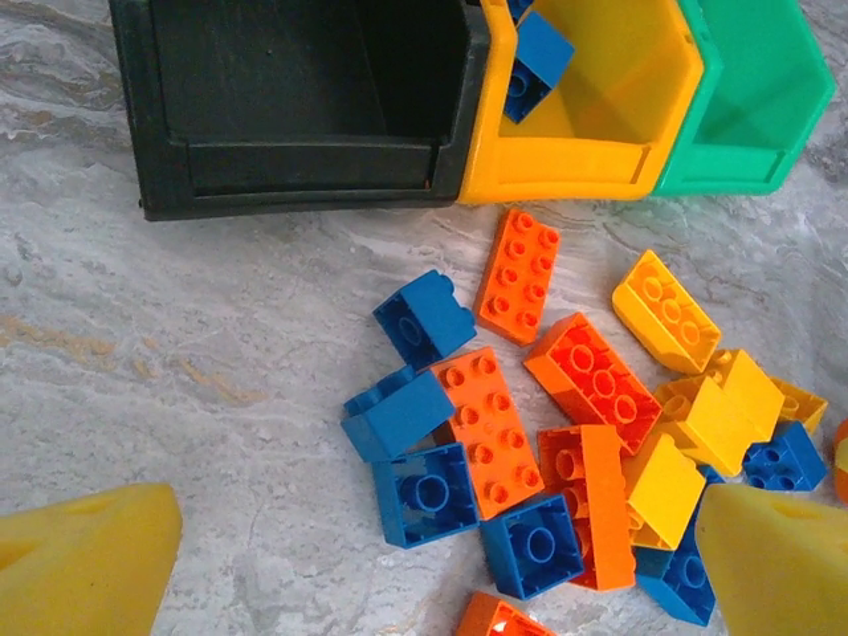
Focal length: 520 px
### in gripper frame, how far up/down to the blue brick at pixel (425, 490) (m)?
down 0.07 m

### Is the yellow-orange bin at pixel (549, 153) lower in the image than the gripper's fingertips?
no

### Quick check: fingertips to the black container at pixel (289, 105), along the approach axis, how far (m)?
0.18 m

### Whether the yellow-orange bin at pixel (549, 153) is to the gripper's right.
yes

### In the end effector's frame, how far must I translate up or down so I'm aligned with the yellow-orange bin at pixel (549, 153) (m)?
up 0.04 m

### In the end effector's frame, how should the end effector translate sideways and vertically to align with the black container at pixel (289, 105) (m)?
left 0.07 m; up 0.06 m

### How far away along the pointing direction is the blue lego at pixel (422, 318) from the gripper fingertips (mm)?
111 mm

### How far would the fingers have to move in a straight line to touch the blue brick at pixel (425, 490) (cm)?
11 cm

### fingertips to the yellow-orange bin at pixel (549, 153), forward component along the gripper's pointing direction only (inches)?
7 in

